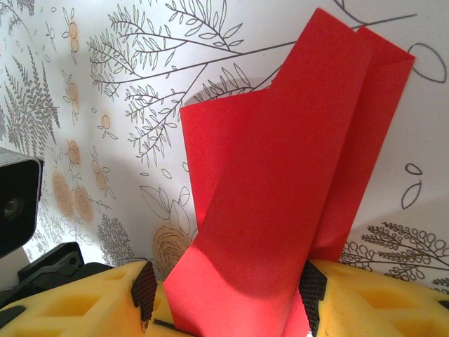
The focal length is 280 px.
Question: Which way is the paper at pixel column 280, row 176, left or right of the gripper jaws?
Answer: right

